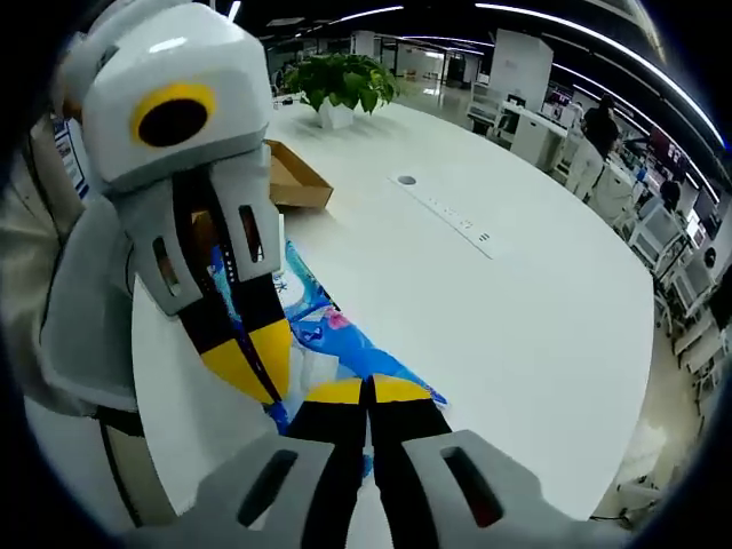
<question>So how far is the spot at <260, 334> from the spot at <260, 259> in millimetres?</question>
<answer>roughly 35 mm</answer>
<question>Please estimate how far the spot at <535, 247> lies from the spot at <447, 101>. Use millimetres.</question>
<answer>roughly 5314 mm</answer>
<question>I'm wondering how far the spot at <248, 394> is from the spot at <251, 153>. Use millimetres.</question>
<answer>roughly 117 mm</answer>
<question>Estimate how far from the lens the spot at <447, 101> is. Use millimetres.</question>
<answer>roughly 4038 mm</answer>
